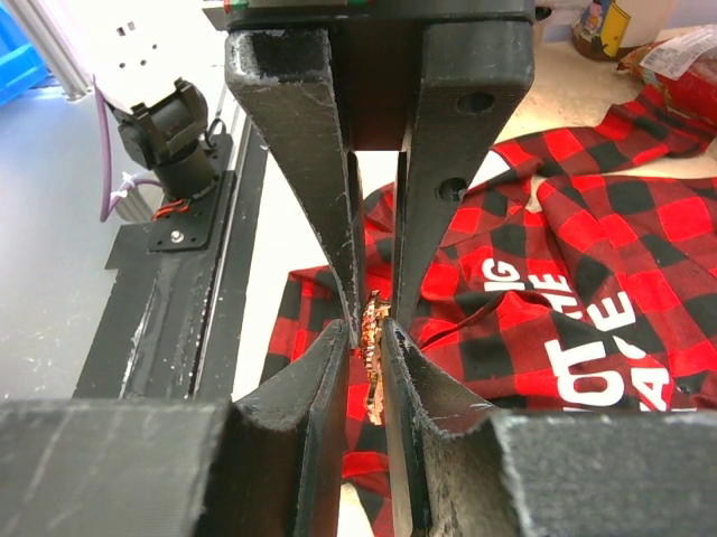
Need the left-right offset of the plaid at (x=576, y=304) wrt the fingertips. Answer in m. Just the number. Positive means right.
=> 0.185
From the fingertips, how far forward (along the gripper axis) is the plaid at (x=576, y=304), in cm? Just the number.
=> 14.5
